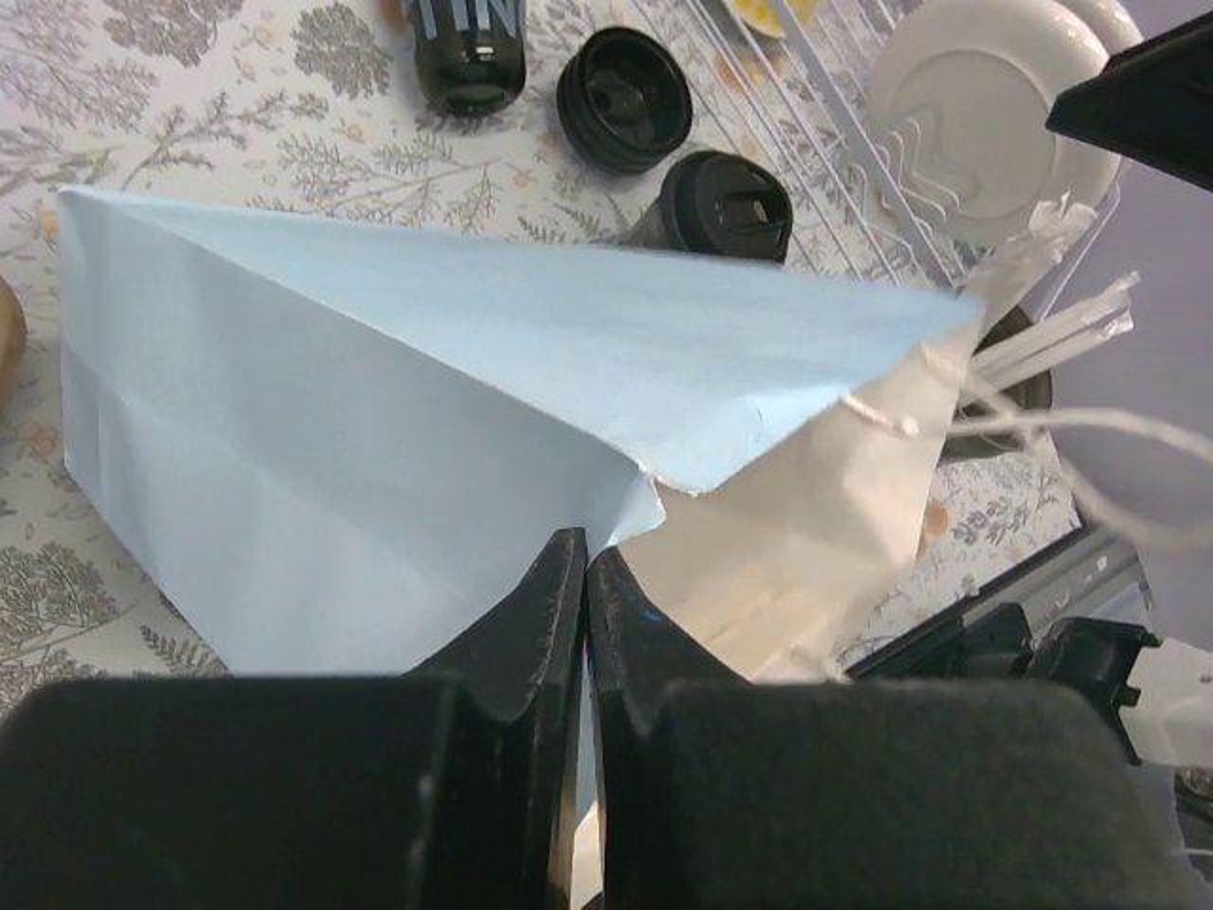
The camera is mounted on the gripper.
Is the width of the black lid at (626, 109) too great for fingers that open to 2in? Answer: yes
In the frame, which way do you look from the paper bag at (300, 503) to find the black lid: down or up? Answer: up
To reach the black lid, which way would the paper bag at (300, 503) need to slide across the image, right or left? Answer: right
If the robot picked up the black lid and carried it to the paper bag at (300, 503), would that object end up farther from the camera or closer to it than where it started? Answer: closer
